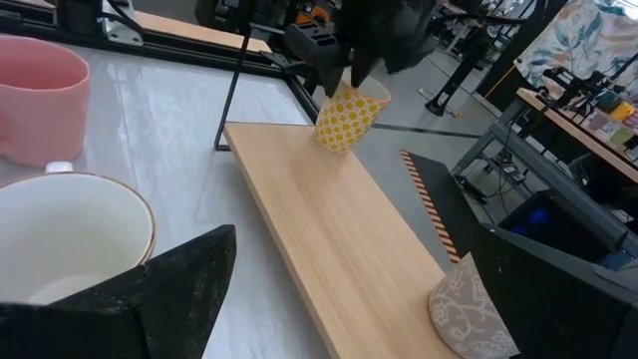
Is the direct distance between the pink mug at (43, 70) and the gripper's fingertips over 24 centimeters? Write 1 for yes and 0 for no.
1
The yellow patterned mug at (351, 110) is the destination. Which way should the pink mug at (43, 70) be pushed: left or right?
right
Would the gripper's fingertips be past the yellow patterned mug at (351, 110) after a 70 centimeters push forward? Write 1 for yes and 0 for no.
1
